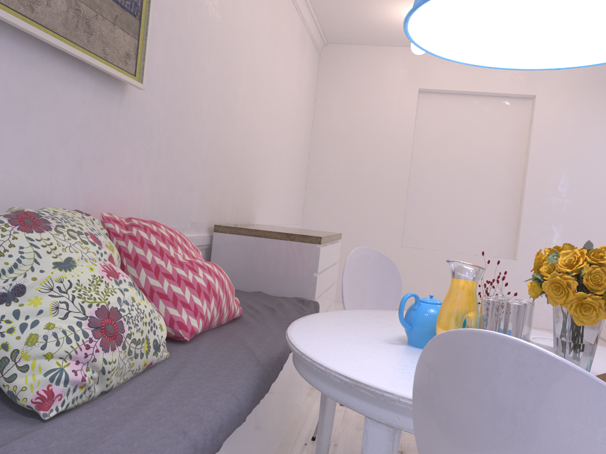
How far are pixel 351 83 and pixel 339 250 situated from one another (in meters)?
2.72

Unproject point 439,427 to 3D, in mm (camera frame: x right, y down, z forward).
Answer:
(208, 305, 800)

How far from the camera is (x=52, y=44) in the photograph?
5.18ft

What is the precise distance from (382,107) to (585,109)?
2.12 meters

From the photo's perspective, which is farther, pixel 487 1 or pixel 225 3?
pixel 225 3

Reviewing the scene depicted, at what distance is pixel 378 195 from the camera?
5.93m

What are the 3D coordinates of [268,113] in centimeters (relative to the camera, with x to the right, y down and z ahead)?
(-27, -91, 421)

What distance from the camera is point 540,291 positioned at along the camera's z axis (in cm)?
126

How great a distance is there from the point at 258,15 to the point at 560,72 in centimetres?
359

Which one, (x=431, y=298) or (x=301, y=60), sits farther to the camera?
(x=301, y=60)

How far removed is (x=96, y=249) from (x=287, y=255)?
1700 mm

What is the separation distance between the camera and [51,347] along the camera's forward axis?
114cm

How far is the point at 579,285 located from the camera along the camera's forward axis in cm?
122

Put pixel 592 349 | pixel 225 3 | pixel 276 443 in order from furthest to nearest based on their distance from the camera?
pixel 225 3
pixel 276 443
pixel 592 349

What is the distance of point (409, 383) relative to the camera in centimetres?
113

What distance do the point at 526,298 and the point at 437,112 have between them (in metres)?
2.27

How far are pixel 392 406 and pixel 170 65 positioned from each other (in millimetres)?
1948

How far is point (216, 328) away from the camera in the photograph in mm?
2065

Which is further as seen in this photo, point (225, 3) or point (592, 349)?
point (225, 3)

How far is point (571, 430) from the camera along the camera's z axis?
62 cm

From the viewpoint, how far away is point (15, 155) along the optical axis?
155 cm

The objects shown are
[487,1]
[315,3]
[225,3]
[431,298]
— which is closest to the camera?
[487,1]

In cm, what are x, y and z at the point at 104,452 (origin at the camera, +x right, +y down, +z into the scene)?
(-38, 43, 99)
